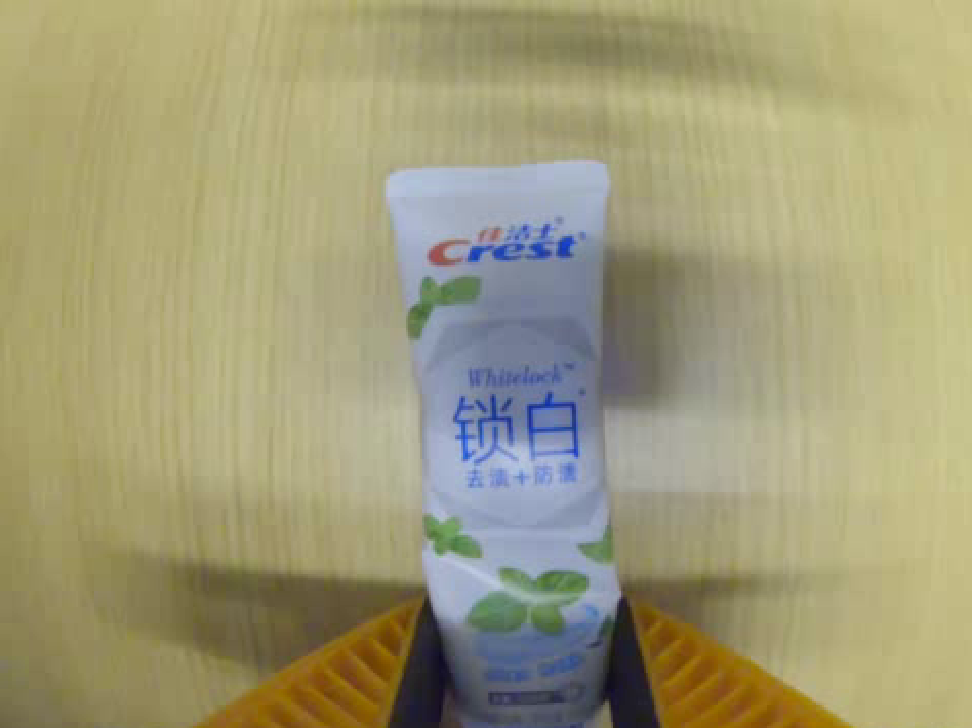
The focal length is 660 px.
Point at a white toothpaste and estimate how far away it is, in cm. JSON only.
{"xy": [505, 435], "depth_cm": 11.4}
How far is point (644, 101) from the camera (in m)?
0.146
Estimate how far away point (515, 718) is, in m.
0.107
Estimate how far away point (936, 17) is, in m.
0.148
